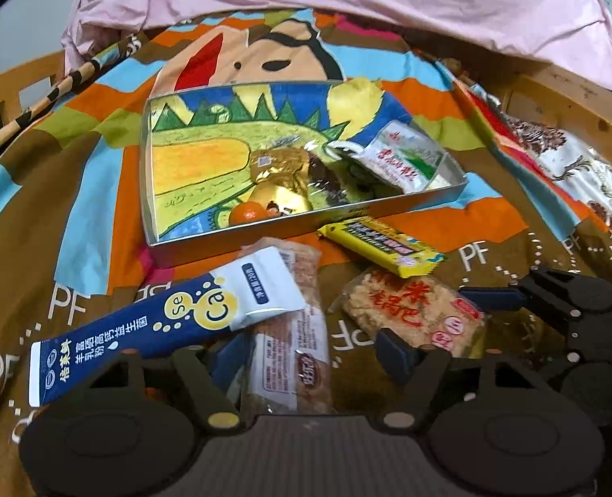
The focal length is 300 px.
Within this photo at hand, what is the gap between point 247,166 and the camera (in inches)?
12.45

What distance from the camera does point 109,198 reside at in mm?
238

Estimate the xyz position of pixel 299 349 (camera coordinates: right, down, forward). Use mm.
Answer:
(-3, 49, 140)

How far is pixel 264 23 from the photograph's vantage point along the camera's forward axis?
0.441 metres

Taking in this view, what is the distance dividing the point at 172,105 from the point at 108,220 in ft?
0.672

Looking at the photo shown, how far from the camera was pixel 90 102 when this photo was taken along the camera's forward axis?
0.959 ft

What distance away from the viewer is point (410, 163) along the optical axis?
333 mm

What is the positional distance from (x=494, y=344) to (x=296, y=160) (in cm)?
25.6

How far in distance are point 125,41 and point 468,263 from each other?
759mm

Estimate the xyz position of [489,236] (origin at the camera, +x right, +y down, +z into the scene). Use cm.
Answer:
(19.6, -1.5, 27.8)

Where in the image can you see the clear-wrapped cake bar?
[292,343]

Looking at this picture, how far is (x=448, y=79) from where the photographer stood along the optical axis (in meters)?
0.486

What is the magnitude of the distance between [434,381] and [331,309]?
0.433 feet

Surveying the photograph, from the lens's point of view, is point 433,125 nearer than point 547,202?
No

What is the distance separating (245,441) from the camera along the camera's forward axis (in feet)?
0.169

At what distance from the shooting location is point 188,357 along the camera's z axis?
3.64 inches

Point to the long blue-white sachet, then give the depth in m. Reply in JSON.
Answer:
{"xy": [163, 319], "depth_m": 0.134}

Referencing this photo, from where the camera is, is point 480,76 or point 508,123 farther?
point 480,76

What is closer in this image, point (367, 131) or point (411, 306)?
point (411, 306)
